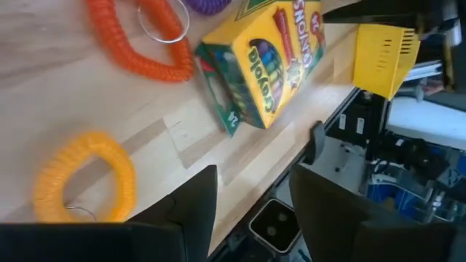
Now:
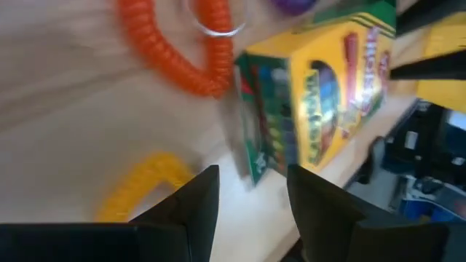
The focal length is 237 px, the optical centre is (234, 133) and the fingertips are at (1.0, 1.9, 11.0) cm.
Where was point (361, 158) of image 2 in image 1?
[305, 137]
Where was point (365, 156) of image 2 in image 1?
[308, 138]
